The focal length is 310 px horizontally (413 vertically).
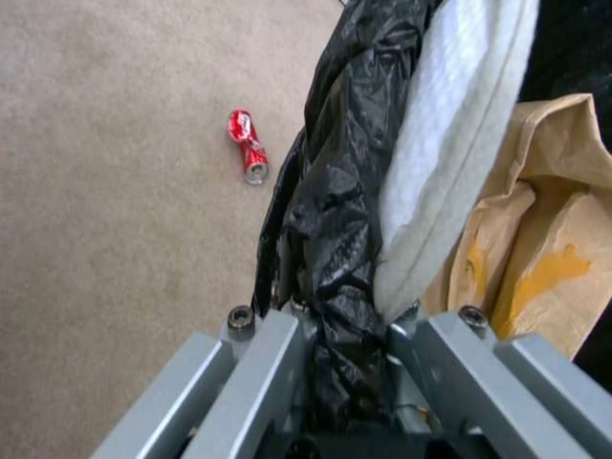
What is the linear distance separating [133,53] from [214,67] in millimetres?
188

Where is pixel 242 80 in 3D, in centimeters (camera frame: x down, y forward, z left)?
(-29.9, 84.4, 17.3)

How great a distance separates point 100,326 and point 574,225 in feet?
1.746

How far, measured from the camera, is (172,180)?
60.8cm

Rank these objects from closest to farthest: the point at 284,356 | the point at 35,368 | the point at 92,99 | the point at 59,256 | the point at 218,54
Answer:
the point at 284,356 → the point at 35,368 → the point at 59,256 → the point at 92,99 → the point at 218,54

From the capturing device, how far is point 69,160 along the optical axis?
536mm

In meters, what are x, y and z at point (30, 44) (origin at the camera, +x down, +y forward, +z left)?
(-0.266, 0.603, 0.536)

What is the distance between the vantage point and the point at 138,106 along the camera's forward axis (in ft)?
2.134

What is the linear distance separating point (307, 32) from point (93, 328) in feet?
3.251

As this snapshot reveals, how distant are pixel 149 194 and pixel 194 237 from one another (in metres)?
0.101

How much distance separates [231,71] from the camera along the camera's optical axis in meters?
0.842

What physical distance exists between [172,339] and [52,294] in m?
0.170

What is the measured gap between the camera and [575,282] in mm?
150

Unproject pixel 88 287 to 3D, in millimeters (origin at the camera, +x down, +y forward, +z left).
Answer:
(67, 464, 327)

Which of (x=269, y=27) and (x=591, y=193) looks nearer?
(x=591, y=193)

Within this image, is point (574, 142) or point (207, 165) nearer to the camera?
point (574, 142)

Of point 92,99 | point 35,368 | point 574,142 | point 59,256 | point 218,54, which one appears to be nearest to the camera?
point 574,142

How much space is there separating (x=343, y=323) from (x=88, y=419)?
45.3cm

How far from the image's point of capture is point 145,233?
540mm

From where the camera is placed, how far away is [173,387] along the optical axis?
0.231ft

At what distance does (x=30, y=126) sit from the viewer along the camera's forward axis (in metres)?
0.532

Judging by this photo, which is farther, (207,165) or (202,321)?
(207,165)

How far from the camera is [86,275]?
470 millimetres
